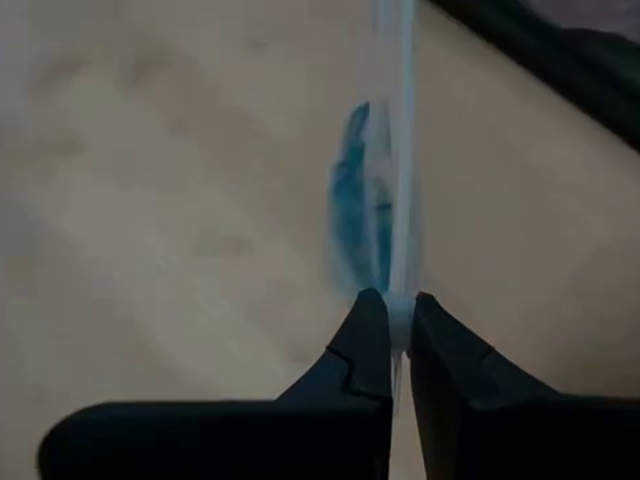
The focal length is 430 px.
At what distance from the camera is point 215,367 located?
0.24 metres

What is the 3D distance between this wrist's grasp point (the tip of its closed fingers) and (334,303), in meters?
0.13

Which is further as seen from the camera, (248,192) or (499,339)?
(248,192)

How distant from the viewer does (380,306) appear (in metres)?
0.10

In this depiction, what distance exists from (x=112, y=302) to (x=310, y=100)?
0.541ft

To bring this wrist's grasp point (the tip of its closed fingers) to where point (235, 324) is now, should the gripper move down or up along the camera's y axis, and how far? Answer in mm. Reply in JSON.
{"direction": "down", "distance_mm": 28}

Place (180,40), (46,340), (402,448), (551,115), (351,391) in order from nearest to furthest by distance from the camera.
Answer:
(351,391) → (402,448) → (551,115) → (46,340) → (180,40)

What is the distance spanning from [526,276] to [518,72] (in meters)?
0.12

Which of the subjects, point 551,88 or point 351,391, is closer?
point 351,391

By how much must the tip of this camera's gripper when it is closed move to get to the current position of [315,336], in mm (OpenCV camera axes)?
(-21, 33, 126)

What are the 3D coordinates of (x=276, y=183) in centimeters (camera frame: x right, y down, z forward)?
(-2.5, -3.3, 25.5)

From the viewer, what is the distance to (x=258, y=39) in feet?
0.91

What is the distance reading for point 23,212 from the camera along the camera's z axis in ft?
0.91

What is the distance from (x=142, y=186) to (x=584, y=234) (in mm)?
256

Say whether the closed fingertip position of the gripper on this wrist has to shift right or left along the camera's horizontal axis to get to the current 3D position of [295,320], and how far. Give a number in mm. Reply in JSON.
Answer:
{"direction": "left", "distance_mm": 32}

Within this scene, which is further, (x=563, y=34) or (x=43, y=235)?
(x=43, y=235)

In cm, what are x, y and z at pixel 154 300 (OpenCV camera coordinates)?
(-9.4, 3.5, 25.2)

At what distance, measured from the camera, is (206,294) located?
248 mm

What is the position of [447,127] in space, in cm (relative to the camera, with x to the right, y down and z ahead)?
(7.4, -6.5, 24.5)

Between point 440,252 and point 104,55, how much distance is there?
0.824 feet

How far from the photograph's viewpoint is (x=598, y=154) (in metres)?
0.23

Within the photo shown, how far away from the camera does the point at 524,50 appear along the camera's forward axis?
0.24 metres

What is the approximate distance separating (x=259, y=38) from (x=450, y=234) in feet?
0.57

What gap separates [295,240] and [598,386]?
0.574 ft

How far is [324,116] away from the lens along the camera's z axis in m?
0.26

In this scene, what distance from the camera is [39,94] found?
29.4 cm

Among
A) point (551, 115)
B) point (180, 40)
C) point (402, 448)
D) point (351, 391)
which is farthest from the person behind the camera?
point (180, 40)
